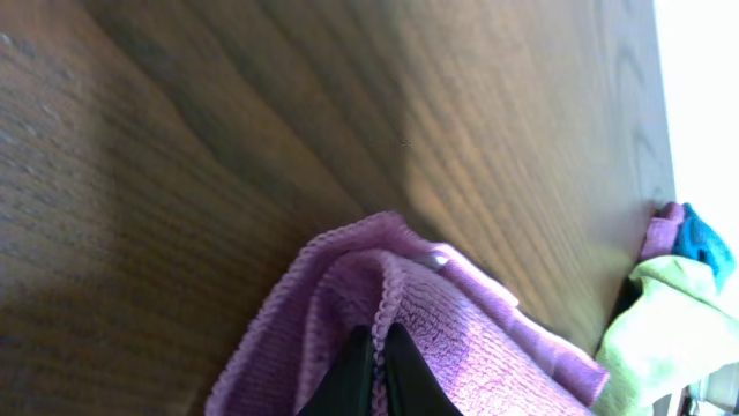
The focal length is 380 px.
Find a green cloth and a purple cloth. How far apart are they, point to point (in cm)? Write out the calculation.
Green cloth: at (671, 340), depth ≈ 39.1 cm
Purple cloth: at (665, 223), depth ≈ 45.0 cm
Gap across the image ≈ 12.7 cm
Depth gap = 45.0 − 39.1 = 5.9 cm
Total distance = √(gap across the image² + depth gap²) = √(12.7² + 5.9²) = 14.0 cm
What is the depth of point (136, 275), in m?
0.083
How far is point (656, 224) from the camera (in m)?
0.450
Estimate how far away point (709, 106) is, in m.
0.441
